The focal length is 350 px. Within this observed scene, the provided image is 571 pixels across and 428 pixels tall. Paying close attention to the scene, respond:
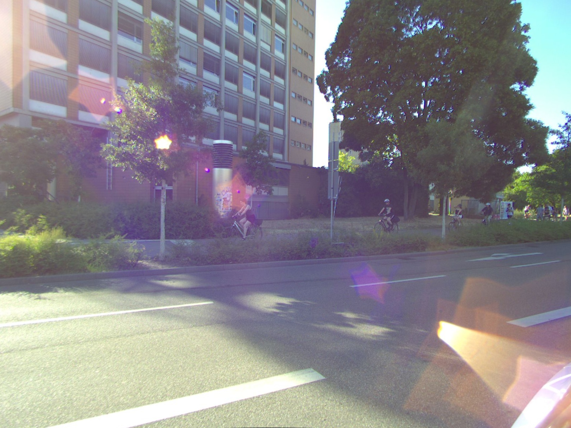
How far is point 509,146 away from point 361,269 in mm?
25408

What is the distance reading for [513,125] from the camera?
24.2 metres

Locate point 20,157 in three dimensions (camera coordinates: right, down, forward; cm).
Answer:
(-1648, -337, 2134)

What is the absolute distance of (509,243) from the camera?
16.1m

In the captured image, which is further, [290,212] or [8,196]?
[290,212]

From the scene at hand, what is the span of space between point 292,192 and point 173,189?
490 inches

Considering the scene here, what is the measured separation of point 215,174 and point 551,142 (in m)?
23.6

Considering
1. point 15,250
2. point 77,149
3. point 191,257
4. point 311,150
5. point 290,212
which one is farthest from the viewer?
point 311,150

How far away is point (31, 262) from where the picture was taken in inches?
301

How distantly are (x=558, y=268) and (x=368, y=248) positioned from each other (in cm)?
508

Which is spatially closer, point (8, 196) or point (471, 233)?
point (471, 233)

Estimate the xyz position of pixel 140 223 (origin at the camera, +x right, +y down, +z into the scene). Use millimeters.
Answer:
(-6072, 397, 14595)

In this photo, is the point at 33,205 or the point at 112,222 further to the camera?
the point at 33,205

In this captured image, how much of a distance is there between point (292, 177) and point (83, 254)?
25.0 metres

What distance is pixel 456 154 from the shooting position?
1438 cm

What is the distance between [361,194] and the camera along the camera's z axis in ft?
125

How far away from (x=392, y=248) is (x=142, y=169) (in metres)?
8.51

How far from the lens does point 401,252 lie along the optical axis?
12.4 meters

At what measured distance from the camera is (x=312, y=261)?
34.6ft

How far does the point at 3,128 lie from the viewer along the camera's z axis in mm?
21756

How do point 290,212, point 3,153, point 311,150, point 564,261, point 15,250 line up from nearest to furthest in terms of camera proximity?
point 15,250
point 564,261
point 3,153
point 290,212
point 311,150

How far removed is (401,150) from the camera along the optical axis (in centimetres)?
2785

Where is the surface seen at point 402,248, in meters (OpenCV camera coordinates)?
(4.32, 1.22, 13.29)
